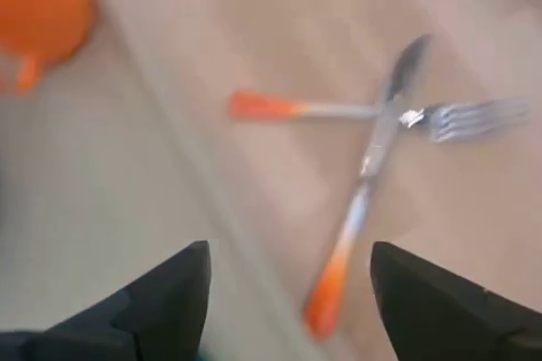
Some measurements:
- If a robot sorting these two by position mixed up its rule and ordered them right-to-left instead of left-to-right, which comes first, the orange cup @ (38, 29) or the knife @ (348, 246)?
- The knife.
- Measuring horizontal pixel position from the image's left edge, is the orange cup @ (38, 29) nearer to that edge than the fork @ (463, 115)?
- Yes.
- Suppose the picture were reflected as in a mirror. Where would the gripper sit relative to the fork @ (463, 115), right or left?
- Right.
